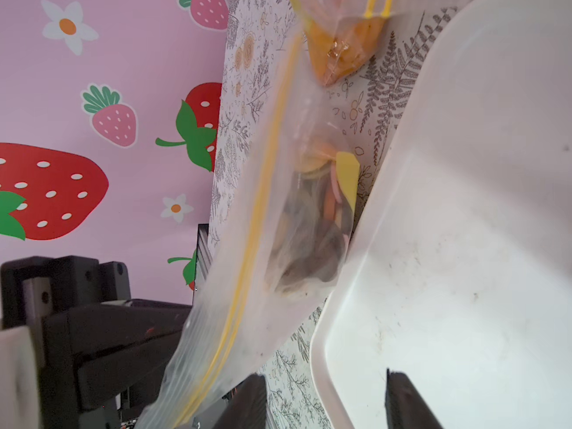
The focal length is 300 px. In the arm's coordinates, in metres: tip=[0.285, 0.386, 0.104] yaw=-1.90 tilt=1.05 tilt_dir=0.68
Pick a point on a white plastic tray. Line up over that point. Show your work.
White plastic tray: at (547, 273)
Where the gripper would land: (473, 339)
Error right in the image: about 0.031 m
Error up in the image: about 0.034 m
Image right, in the arm's axes = (cos(yaw), sin(yaw)) = (cos(-1.90), sin(-1.90)) = (-0.323, -0.946)
Image up, in the arm's axes = (-sin(yaw), cos(yaw)) = (0.946, -0.323)
Move = error right * image right + error up * image up = 0.031 * (-0.323, -0.946) + 0.034 * (0.946, -0.323) = (0.022, -0.040) m
Goal = tip + move = (0.285, 0.386) + (0.022, -0.040) = (0.307, 0.346) m
Length of the move = sqrt(0.022^2 + (-0.040)^2) = 0.046 m
Lined up to begin with (within 0.02 m)? 0.046 >= 0.02, so no
